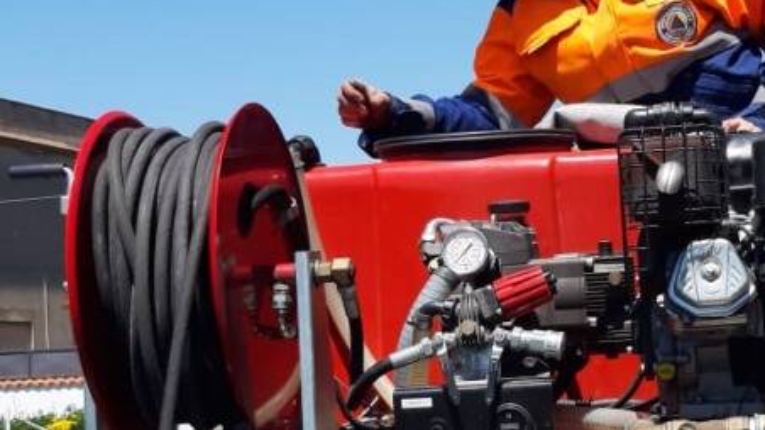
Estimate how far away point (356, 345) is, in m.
3.75
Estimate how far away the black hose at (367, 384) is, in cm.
351.0
